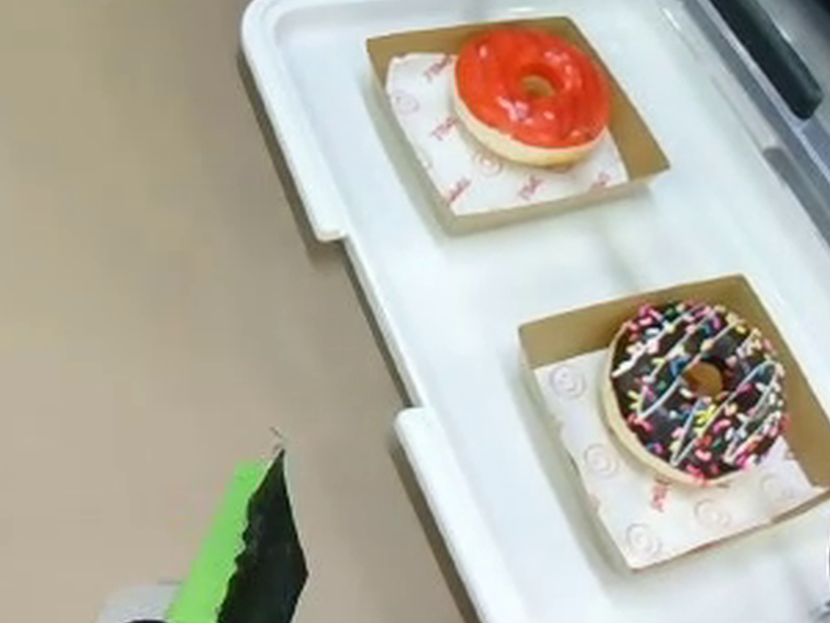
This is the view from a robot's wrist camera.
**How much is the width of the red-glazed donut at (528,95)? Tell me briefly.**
3.5 inches, roughly.

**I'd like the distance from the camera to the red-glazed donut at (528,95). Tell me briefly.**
The depth is 22.4 inches.

